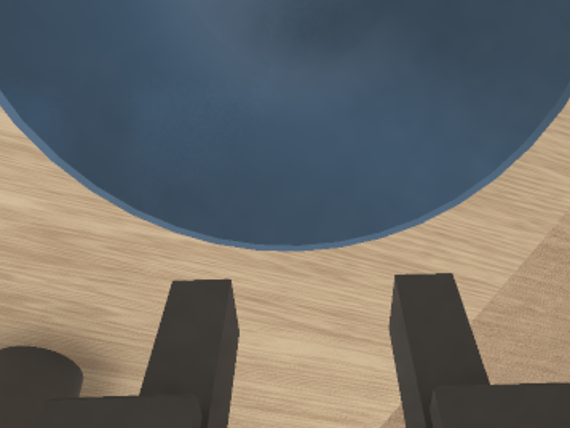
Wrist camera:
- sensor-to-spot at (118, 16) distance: 6 inches
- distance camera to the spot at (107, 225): 9 inches
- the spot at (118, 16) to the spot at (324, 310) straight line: 7 inches
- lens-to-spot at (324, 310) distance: 11 inches
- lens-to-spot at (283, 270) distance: 10 inches
